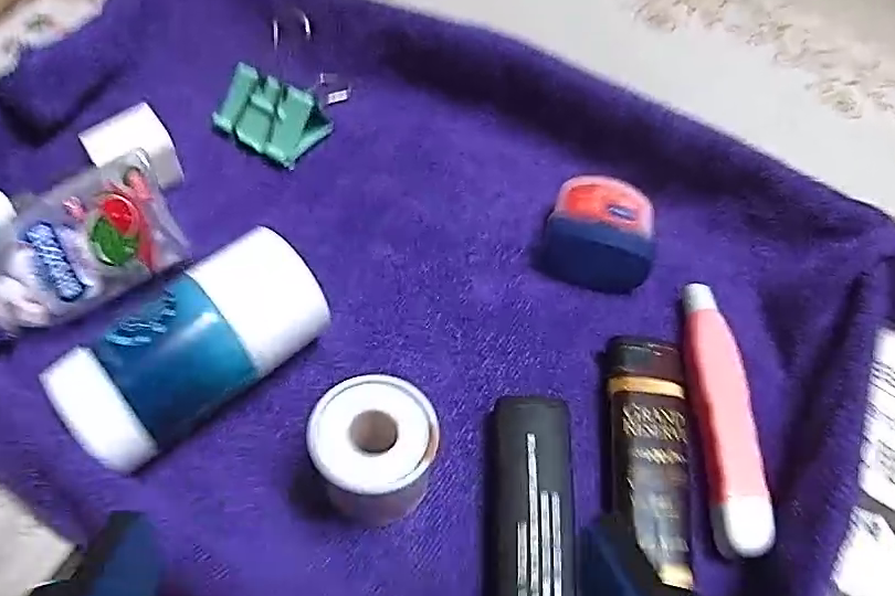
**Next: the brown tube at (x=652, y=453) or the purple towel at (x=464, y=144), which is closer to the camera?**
brown tube

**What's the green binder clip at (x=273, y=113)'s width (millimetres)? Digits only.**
30

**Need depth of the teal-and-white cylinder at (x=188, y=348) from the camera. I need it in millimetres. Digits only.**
170

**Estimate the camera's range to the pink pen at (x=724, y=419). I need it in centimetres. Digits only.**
17

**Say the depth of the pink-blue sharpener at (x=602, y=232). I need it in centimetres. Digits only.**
20

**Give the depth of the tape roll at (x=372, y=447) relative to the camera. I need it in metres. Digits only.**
0.17

